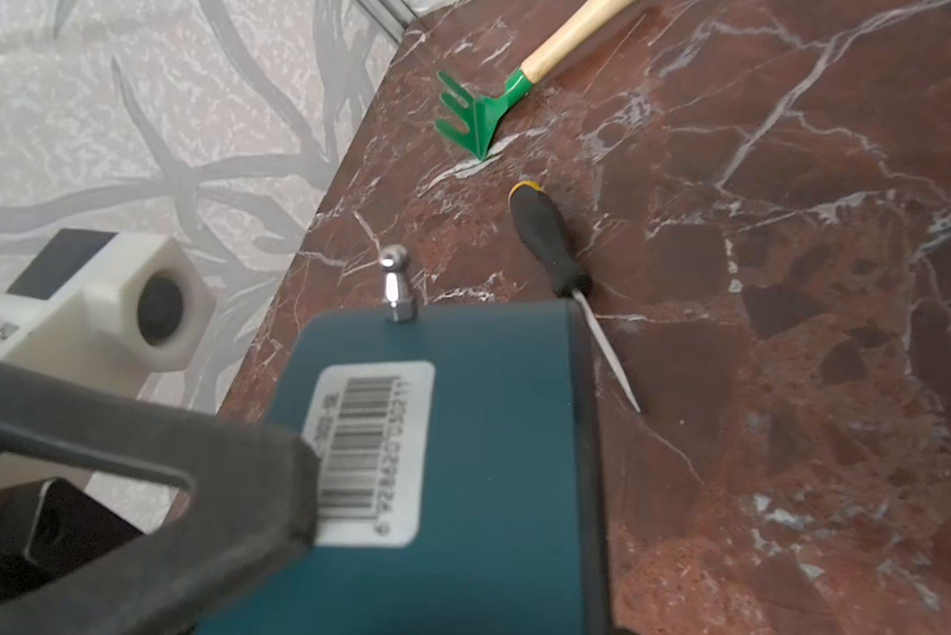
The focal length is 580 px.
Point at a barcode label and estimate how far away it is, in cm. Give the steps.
Location: (371, 454)
Opposite edges: (365, 545), (369, 364)
Span in the image = sqrt((369 - 365)^2 + (545 - 364)^2) = 181 px
Physical span ≈ 2.7 cm
Distance from the camera = focal length * physical span / span in the image = 580 * 2.7 / 181 = 8.7 cm
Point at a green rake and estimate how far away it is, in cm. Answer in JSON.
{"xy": [553, 45], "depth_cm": 39.7}
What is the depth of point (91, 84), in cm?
54.1
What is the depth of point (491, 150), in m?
0.433
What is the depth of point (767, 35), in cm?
30.0
